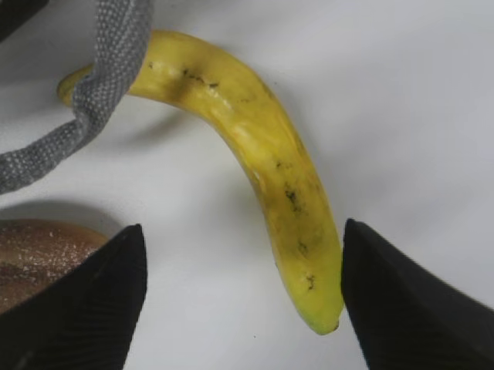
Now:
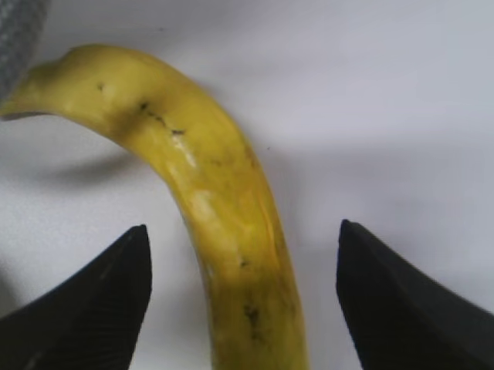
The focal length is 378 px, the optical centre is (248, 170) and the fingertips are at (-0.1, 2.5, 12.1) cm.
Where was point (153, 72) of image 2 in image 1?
[185, 45]
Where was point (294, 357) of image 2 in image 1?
[324, 217]
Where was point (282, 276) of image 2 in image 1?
[306, 168]
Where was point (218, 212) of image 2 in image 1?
[253, 134]
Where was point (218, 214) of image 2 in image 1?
[254, 136]
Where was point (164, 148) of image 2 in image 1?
[207, 99]
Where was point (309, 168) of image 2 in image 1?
[310, 89]
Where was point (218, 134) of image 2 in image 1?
[241, 80]
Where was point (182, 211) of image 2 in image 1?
[228, 141]
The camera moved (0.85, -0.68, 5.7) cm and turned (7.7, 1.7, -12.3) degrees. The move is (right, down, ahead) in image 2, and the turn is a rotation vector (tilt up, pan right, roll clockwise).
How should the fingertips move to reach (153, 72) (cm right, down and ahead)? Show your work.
Match in image 1: (185, 45)
Lens distortion: small
Without the rotation = (185, 45) rotated by (-7.7, -1.7, 12.3) degrees = (198, 87)
Disparity in x = 198 − 153 = 45 px
Pixels from centre = 198 − 248 = -50 px
Depth = (focal length × move right − pixels from centre × move ahead) ÷ disparity = (378 × 0.85 − (-50) × 5.7) ÷ 45 = (321.3 − (-285)) ÷ 45 = 606.3 ÷ 45 = 13.5 cm
Right of the camera = (x − centre x) × depth ÷ focal length = (153 − 248) × 13.5 ÷ 378 = -3.4 cm
Down from the camera = (y − centre y) × depth ÷ focal length = (72 − 170) × 13.5 ÷ 378 = -3.5 cm
From the fingertips = (right, down, depth) − fingertips = (-3.4, -3.5, 13.5) − (-0.1, 2.5, 12.1) = (-3.3, -6.0, 1.4) cm
Between the fingers? no
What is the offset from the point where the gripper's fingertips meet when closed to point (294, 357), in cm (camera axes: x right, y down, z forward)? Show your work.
Match in image 1: (324, 217)
Lens distortion: small
Without the rotation = (324, 217) rotated by (-7.7, -1.7, 12.3) degrees = (297, 283)
Disparity in y = 283 − 357 = -74 px
Pixels from centre = 283 − 170 = 113 px
Depth = (focal length × move down − pixels from centre × move ahead) ÷ disparity = (378 × (-0.68) − 113 × 5.7) ÷ (-74) = (-257.04 − 644.1) ÷ (-74) = -901.14 ÷ (-74) = 12.2 cm
Right of the camera = (x − centre x) × depth ÷ focal length = (294 − 248) × 12.2 ÷ 378 = 1.5 cm
Down from the camera = (y − centre y) × depth ÷ focal length = (357 − 170) × 12.2 ÷ 378 = 6.0 cm
From the fingertips = (right, down, depth) − fingertips = (1.5, 6.0, 12.2) − (-0.1, 2.5, 12.1) = (1.6, 3.5, 0.1) cm
Between the fingers? no
